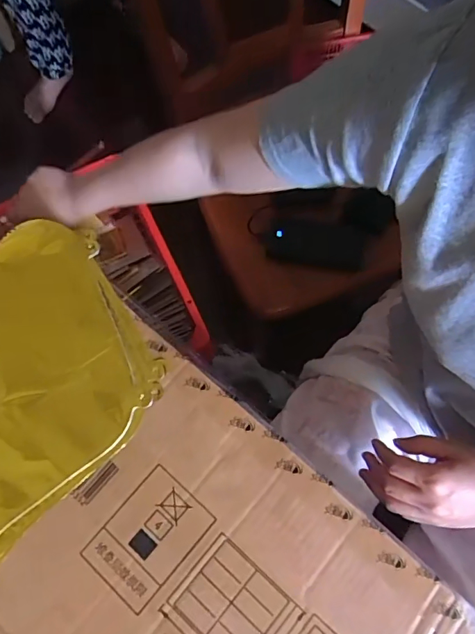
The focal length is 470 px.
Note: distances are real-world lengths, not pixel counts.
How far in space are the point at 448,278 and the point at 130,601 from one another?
32.9 cm

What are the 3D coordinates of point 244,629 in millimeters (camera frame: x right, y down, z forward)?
(5, 235, 356)

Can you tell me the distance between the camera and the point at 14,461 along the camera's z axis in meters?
0.389

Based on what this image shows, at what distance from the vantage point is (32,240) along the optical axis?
1.488ft

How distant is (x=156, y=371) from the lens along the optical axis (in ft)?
1.368

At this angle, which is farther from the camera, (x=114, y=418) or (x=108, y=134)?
(x=108, y=134)

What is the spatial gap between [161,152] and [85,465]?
0.303 meters

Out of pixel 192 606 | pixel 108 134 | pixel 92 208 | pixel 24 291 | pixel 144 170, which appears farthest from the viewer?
pixel 108 134

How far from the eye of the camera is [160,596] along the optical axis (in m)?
0.363

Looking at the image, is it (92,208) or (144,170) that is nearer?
(144,170)

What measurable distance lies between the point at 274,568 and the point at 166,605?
0.087m

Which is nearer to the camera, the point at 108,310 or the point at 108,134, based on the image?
the point at 108,310

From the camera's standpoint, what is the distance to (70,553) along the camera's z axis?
14.73 inches

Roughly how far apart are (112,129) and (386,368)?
1.546m

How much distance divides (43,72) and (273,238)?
1.089 metres

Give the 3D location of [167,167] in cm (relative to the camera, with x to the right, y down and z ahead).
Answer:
(-7.1, -15.1, 47.9)

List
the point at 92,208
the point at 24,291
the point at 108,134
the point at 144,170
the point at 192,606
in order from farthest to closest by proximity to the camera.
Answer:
1. the point at 108,134
2. the point at 92,208
3. the point at 144,170
4. the point at 24,291
5. the point at 192,606

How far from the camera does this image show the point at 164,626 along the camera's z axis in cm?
35.7

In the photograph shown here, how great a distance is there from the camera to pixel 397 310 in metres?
0.619

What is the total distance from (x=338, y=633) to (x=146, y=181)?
444mm

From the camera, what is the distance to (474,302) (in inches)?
11.64

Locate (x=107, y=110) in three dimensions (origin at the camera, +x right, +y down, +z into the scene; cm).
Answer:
(-45.9, -72.9, 168.0)

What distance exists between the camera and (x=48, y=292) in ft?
1.460
